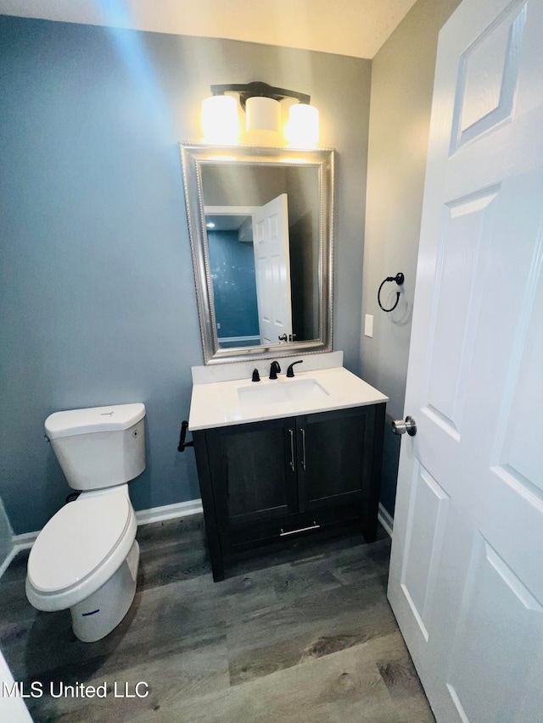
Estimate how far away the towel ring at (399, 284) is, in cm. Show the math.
Endpoints: (398, 272), (387, 313)
Real size ≈ 19.0 cm
Apparent size = √((398 - 387)² + (313 - 272)²) = 42 px
Focal length ≈ 280 px
Depth = focal length · real size / apparent size = 280 · 19.0 / 42 = 126.7 cm
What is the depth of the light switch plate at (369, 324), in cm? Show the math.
Endpoints: (369, 314), (368, 337)
Real size ≈ 13.1 cm
Apparent size = √((369 - 368)² + (337 - 314)²) = 23 px
Depth = focal length · real size / apparent size = 280 · 13.1 / 23 = 159.5 cm
